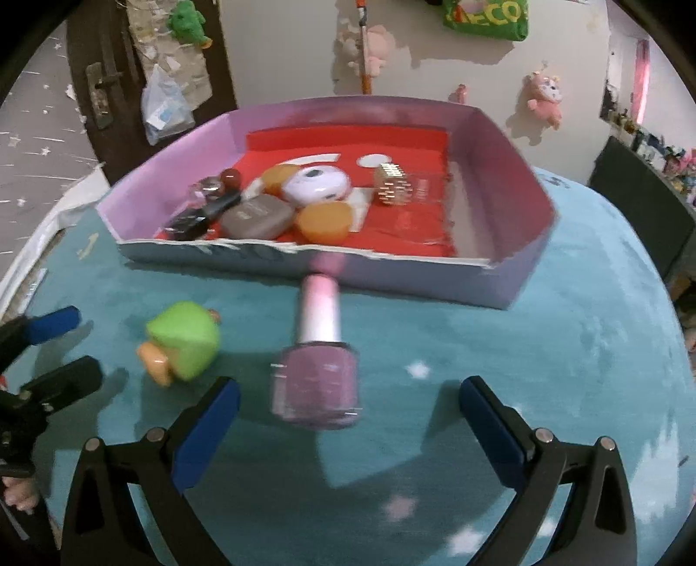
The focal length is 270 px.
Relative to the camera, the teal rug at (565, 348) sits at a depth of 12 centimeters.
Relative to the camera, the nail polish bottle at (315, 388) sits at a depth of 10 centimeters.
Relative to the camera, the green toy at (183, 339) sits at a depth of 11 centimeters.
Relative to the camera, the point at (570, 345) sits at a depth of 12 centimeters.
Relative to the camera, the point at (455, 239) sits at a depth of 17 centimeters.
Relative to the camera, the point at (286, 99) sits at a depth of 97 centimeters.
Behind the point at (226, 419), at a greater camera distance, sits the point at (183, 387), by 3 centimeters.
